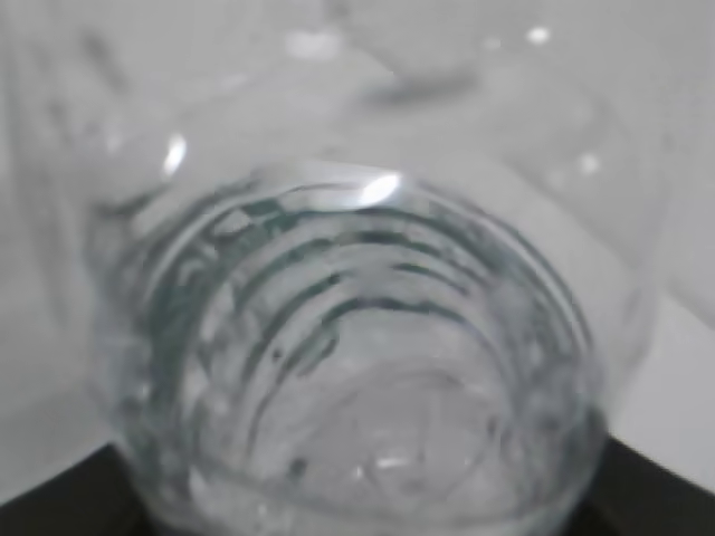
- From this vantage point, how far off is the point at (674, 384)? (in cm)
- Approx. 33.5 centimetres.
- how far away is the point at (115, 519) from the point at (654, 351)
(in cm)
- Approx. 36.3 centimetres.
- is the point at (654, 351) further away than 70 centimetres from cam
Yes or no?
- No.
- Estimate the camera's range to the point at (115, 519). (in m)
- Approx. 0.061 metres.
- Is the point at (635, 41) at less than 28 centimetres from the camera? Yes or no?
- No.
